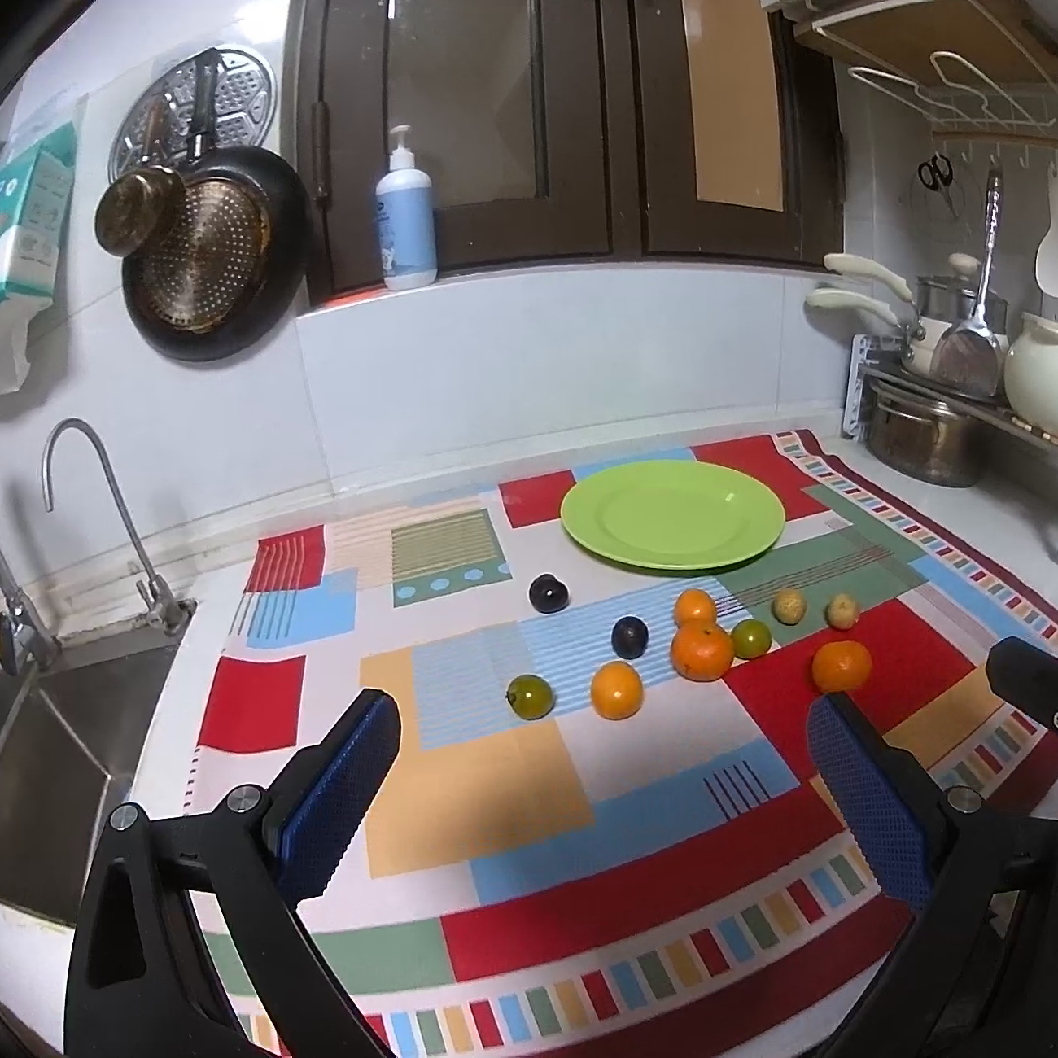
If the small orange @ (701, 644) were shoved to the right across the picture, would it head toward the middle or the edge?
The edge
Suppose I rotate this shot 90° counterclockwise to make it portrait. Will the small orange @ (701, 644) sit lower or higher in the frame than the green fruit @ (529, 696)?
Higher
